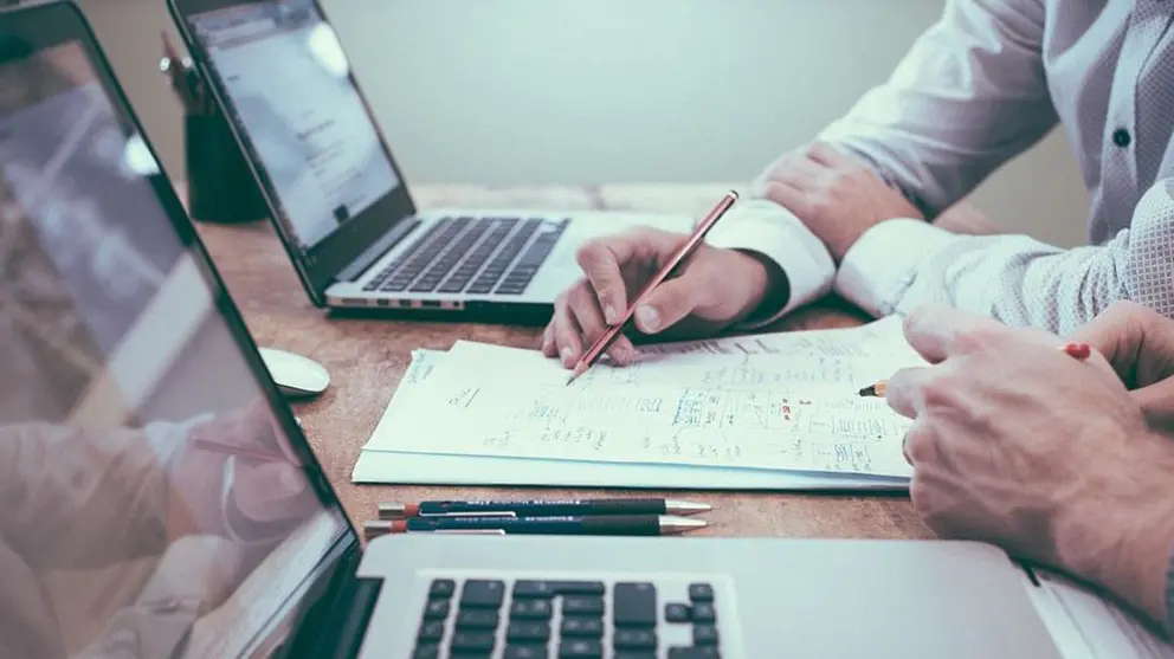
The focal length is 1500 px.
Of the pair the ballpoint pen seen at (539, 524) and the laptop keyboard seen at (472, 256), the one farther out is the laptop keyboard.
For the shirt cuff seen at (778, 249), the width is 0.070 m.
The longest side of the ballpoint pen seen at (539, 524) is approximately 0.144 m.
